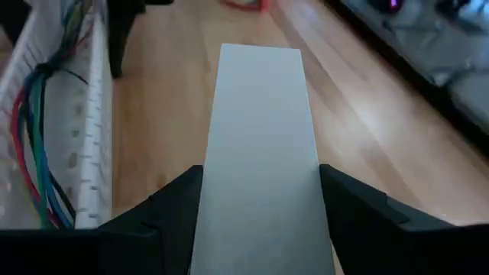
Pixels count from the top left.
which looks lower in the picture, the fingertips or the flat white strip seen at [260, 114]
the fingertips

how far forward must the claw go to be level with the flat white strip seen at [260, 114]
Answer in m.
roughly 0.007 meters

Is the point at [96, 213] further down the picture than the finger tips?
yes

